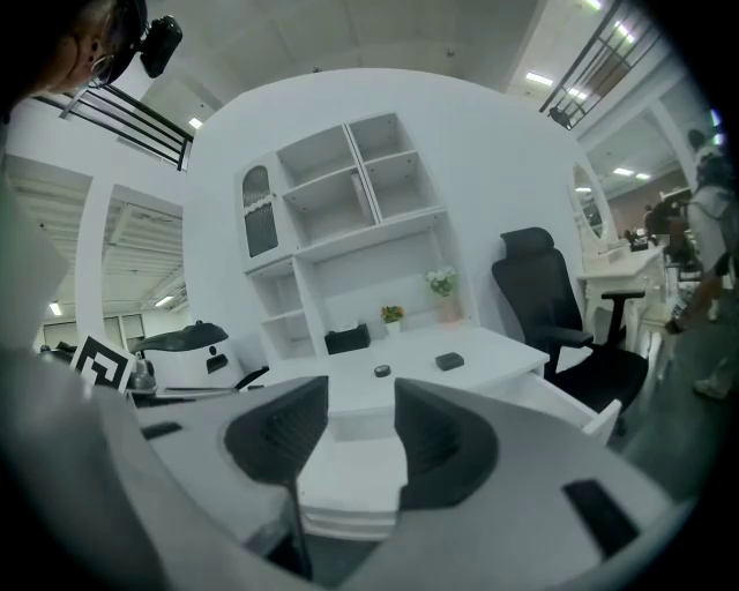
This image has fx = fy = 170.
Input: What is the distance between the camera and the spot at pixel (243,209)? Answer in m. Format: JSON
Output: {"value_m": 0.777}
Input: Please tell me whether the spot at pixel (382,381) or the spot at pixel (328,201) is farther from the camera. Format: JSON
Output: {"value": "spot at pixel (328,201)"}
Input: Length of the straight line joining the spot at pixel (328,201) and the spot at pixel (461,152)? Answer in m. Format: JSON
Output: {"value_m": 0.888}
